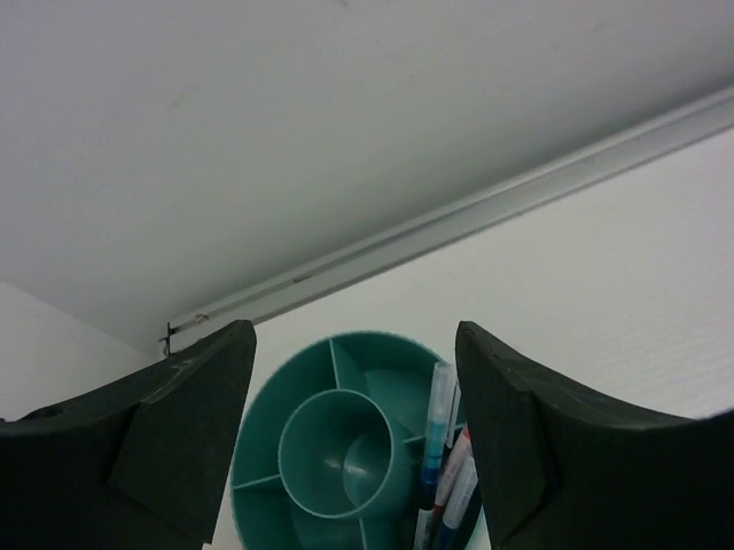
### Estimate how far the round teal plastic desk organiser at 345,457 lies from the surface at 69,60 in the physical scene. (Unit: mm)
313 millimeters

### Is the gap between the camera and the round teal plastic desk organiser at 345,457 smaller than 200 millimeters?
No

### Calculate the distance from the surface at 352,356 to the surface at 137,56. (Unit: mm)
240 millimeters

